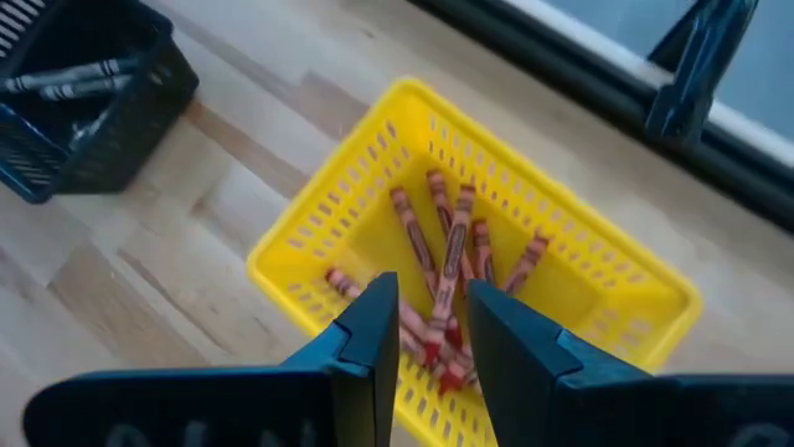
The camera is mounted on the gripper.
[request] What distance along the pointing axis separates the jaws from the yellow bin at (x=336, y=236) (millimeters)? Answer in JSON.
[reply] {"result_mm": 103}
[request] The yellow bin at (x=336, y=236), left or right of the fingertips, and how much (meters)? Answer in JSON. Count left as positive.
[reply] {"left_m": 0.047}
